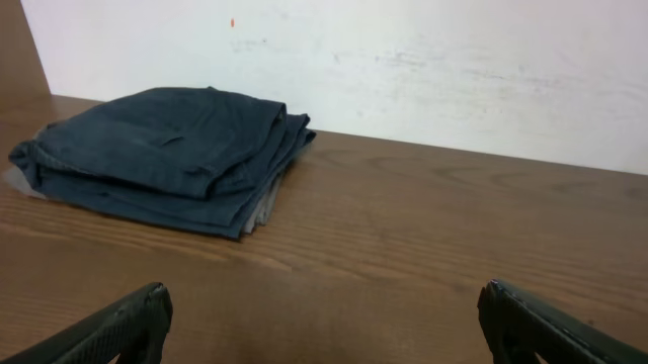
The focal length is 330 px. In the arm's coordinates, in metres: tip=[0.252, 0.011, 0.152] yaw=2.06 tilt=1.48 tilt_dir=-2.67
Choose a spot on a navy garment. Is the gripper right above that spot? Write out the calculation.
Navy garment: at (200, 197)
Spot straight below the gripper: below the picture
Offset right in the picture ~ -0.113 m
Offset up in the picture ~ 0.220 m
Picture right, in the arm's axes = (cos(yaw), sin(yaw)) = (cos(2.06), sin(2.06)) = (-0.470, 0.883)
Picture up, in the arm's axes = (-sin(yaw), cos(yaw)) = (-0.883, -0.470)
Move = offset right * picture right + offset up * picture up = -0.113 * (-0.470, 0.883) + 0.220 * (-0.883, -0.470) = (-0.141, -0.203) m
New position = tip + move = (0.252, 0.011) + (-0.141, -0.203) = (0.111, -0.192) m
Distance to move = sqrt((-0.141)**2 + (-0.203)**2) = 0.247 m
Lined up (within 0.02 m)? 0.247 >= 0.02, so no
